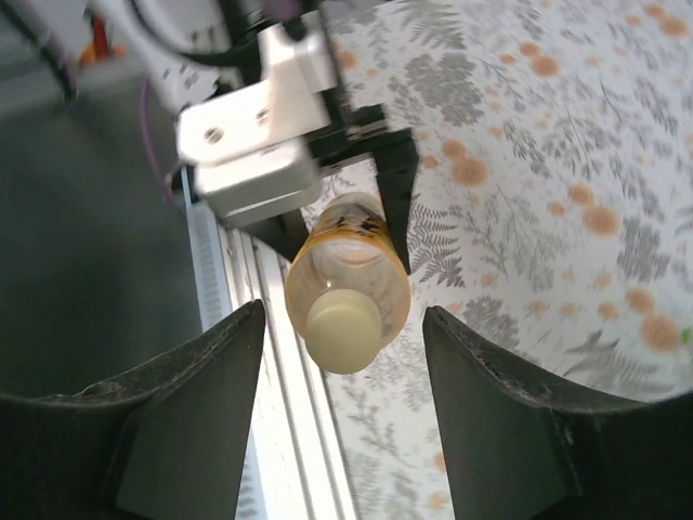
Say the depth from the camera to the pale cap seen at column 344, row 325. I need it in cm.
Around 16.2 cm

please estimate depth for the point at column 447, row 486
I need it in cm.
Around 43.3 cm

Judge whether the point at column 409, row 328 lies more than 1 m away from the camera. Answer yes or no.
No

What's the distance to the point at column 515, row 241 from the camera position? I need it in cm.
Around 52.9 cm

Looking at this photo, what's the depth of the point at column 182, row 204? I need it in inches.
Around 23.9 in

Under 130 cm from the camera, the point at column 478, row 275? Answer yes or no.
Yes

